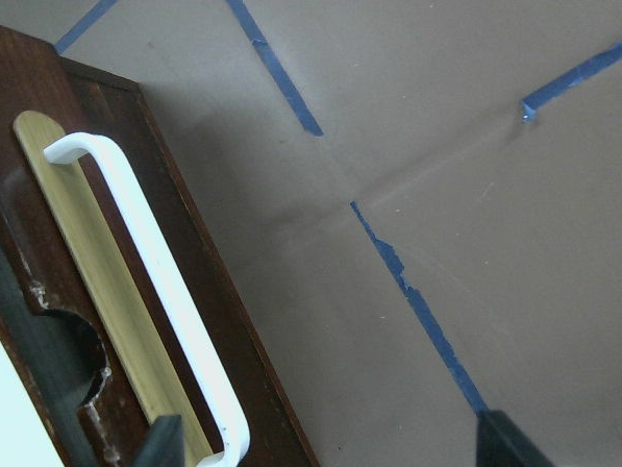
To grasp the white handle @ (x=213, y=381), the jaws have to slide left.
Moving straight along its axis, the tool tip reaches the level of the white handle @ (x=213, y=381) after 44mm.
